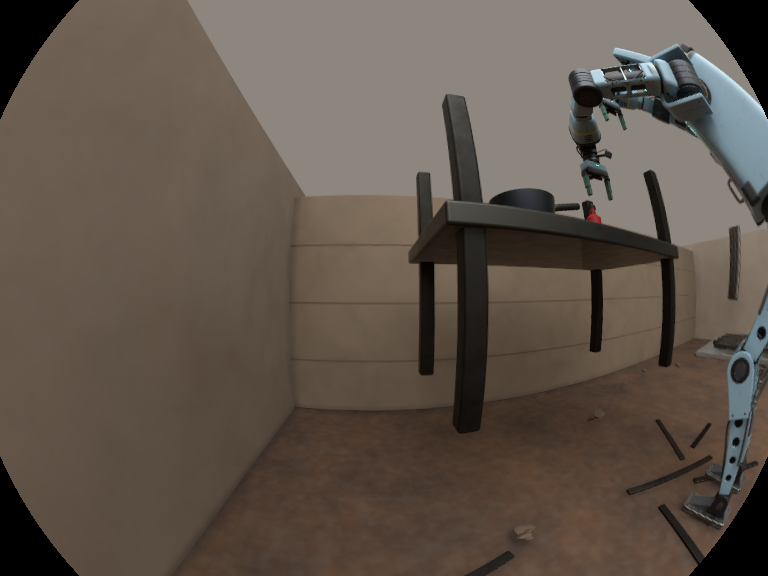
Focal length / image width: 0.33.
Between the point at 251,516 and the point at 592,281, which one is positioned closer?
the point at 251,516

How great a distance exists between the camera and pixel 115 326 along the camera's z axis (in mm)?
266

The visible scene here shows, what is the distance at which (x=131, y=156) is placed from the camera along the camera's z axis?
0.851 ft

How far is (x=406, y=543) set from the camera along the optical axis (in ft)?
1.358

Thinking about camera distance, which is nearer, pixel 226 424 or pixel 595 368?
pixel 226 424

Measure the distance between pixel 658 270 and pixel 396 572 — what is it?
317.0 cm

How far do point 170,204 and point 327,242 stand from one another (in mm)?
971

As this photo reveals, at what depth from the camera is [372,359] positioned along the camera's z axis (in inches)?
52.93

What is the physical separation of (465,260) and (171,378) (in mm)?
689

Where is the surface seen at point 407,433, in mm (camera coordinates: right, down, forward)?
(112, 695, 1067)

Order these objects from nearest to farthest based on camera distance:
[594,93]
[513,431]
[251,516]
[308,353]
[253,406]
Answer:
[594,93] → [251,516] → [253,406] → [513,431] → [308,353]

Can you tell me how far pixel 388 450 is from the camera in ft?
3.011

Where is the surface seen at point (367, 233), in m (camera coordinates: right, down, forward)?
(-0.091, -0.302, 1.376)

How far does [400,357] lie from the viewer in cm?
135.1

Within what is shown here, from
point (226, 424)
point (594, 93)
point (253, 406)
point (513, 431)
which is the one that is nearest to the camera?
point (594, 93)

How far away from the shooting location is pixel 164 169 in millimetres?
366

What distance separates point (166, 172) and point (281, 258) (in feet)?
2.776

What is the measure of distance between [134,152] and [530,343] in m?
1.905

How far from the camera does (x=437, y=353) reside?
1361 mm

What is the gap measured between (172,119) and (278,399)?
1.199 metres

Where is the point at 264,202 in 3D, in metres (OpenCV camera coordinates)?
(-0.512, -0.367, 0.959)

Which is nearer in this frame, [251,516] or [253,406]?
[251,516]

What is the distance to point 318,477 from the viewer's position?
706 millimetres
